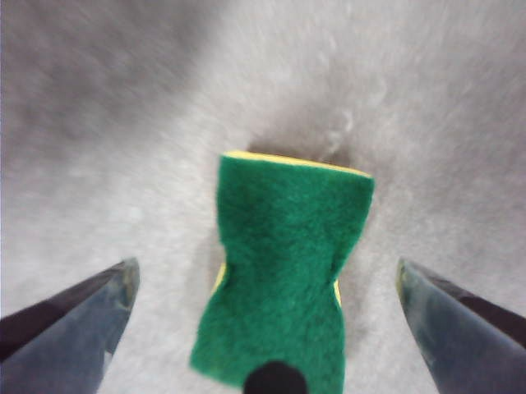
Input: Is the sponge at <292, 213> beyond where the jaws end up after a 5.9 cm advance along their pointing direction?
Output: No
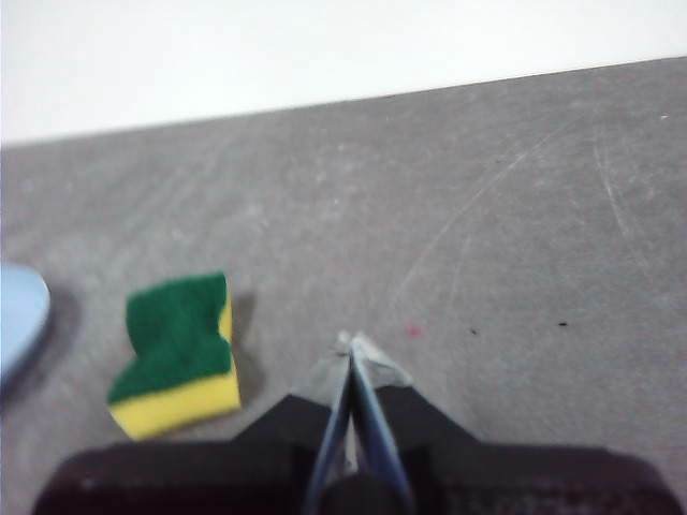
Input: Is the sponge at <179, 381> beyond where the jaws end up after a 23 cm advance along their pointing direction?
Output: No
